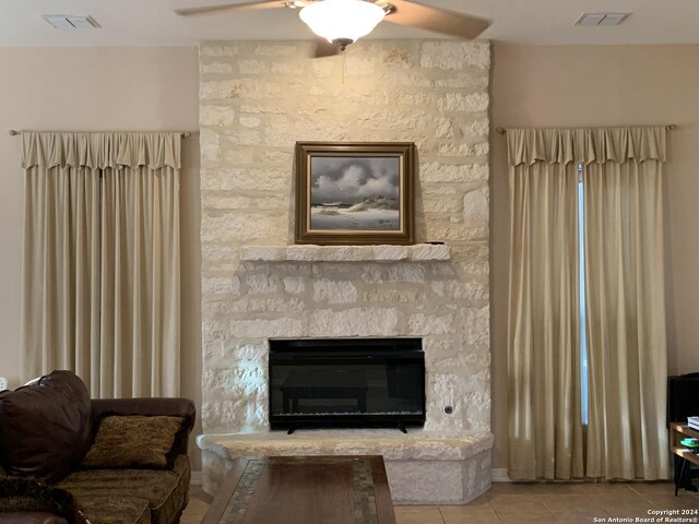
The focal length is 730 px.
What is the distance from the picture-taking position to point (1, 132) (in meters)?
4.93

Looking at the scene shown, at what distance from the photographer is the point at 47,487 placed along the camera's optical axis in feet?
7.96

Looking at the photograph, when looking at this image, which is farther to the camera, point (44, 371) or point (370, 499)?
point (44, 371)

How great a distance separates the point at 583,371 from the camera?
16.0 feet

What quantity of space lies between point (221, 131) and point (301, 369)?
1.65m

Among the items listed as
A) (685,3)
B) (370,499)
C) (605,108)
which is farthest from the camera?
(605,108)

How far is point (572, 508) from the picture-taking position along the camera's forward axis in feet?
14.4

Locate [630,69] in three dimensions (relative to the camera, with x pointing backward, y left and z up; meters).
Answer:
(-4.98, -1.91, 1.31)

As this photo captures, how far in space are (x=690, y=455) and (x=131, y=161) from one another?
395 cm

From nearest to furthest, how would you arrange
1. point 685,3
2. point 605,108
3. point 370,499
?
point 370,499 → point 685,3 → point 605,108

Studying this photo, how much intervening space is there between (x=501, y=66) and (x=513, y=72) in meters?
0.09

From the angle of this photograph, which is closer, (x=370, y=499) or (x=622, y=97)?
(x=370, y=499)

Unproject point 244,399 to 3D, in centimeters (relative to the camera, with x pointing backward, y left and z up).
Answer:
(-480, 69, -90)

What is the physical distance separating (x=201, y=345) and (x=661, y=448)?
3.12 meters

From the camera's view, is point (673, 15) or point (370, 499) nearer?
point (370, 499)

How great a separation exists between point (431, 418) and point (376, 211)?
55.5 inches

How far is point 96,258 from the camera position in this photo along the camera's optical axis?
4855 millimetres

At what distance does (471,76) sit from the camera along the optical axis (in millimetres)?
4852

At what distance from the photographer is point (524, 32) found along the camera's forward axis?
4691mm

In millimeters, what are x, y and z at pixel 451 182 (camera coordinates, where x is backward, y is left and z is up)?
(-4836, -673, 522)

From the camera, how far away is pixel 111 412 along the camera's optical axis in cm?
395

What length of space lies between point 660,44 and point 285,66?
8.31 feet

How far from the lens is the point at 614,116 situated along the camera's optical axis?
4988 millimetres
